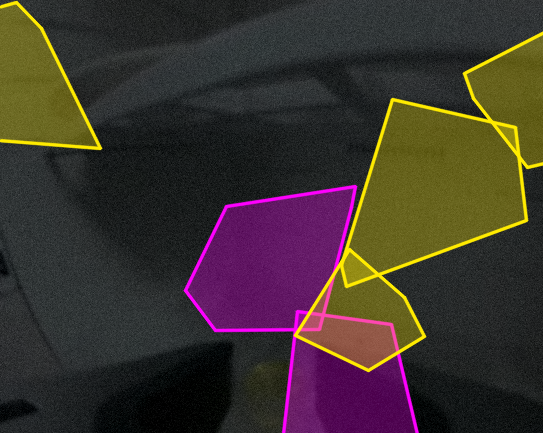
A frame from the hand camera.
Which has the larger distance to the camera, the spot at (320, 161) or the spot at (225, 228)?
the spot at (225, 228)
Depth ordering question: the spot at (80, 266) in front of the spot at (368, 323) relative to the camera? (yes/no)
yes
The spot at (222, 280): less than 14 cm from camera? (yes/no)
no
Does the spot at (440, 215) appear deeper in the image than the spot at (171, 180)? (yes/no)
no
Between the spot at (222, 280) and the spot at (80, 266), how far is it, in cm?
roughly 16.3 cm
